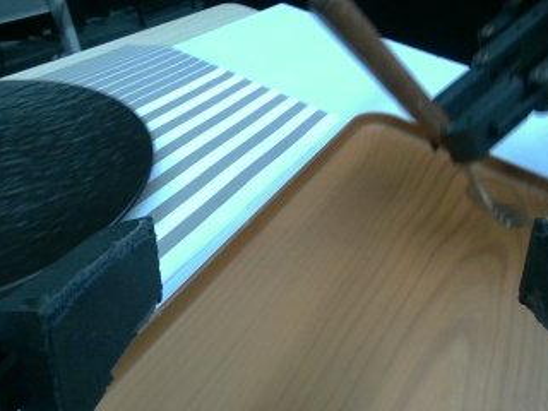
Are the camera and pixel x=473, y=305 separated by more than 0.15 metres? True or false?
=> true
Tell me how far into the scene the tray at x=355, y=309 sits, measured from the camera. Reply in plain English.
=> The estimated depth of the tray at x=355, y=309 from the camera is 20.8 centimetres.
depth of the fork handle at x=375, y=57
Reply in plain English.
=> From the viewpoint of this photo, the fork handle at x=375, y=57 is 14.2 centimetres away.
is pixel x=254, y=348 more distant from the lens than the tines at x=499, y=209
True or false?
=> false
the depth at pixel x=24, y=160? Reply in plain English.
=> The estimated depth of pixel x=24, y=160 from the camera is 27.2 centimetres.
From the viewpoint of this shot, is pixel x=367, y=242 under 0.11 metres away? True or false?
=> false
